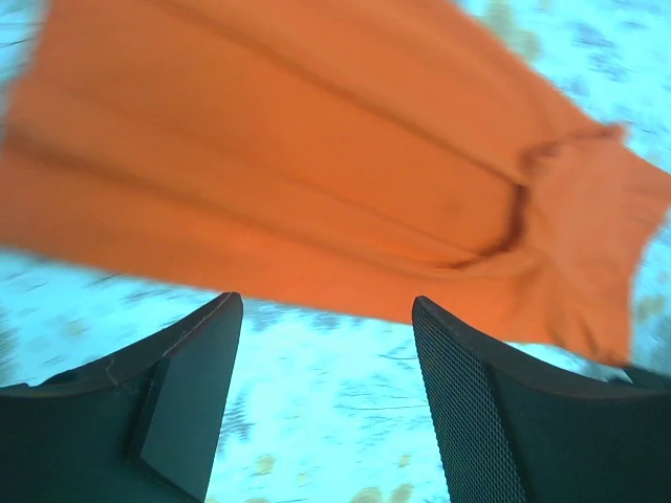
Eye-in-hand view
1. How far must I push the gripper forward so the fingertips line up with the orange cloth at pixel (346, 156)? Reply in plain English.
The orange cloth is 14.1 centimetres ahead.
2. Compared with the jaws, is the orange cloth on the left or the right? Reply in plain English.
right
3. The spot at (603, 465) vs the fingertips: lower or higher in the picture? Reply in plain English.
In the picture, the spot at (603, 465) appears lower than the fingertips.
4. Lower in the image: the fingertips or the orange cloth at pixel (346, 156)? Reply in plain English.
The fingertips are lower in the image.
